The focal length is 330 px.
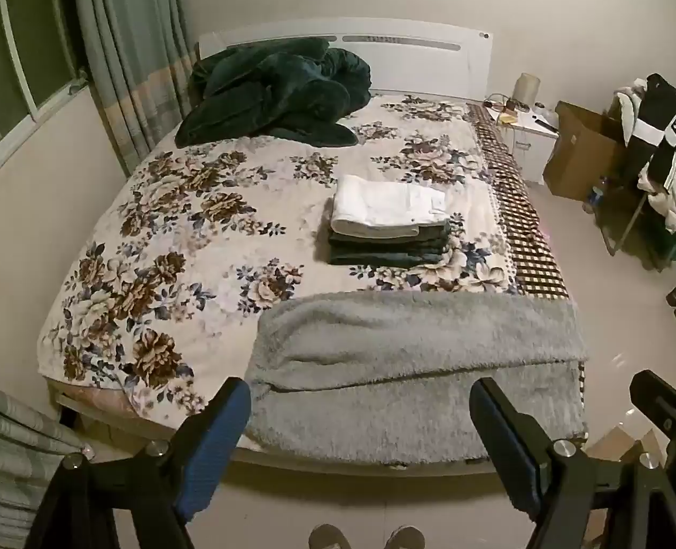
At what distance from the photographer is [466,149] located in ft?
4.361

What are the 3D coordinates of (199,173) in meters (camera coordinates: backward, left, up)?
(-1.238, 0.581, 0.424)

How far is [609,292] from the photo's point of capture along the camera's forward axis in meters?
1.415

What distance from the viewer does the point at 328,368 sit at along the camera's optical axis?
74.8 cm

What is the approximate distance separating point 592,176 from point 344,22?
6.171 feet

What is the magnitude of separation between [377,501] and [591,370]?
45.12 inches

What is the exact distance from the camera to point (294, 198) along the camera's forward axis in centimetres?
110.8

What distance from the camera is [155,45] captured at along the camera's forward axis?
133.5cm

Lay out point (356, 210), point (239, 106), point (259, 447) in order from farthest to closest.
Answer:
point (239, 106) > point (356, 210) > point (259, 447)

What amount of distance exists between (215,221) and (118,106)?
1011mm

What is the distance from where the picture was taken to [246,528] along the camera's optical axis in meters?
0.854

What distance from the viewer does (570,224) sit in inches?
68.69

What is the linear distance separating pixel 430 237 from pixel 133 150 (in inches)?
62.96

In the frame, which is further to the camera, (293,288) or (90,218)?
(90,218)

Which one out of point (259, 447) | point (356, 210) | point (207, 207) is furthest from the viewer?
point (207, 207)

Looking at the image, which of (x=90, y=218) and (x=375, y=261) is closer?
(x=375, y=261)

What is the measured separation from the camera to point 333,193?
1.120 meters

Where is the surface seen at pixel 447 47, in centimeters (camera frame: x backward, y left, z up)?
(-155.7, -63.0, 138.9)

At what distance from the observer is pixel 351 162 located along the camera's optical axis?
1254 mm

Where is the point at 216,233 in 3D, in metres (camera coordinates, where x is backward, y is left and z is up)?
(-1.020, 0.397, 0.138)

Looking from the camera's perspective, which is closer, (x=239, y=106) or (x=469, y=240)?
(x=469, y=240)

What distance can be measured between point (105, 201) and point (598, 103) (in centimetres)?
322.5

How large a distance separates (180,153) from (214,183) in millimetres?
389
